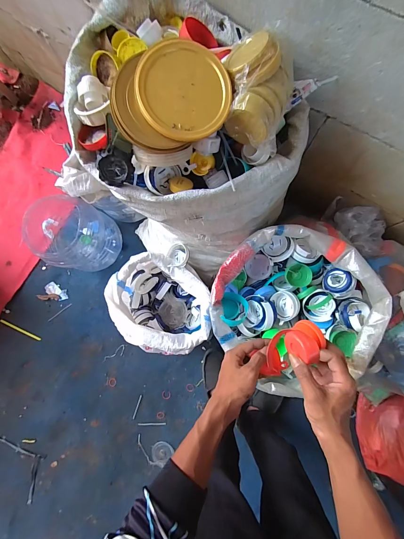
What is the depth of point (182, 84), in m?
0.36
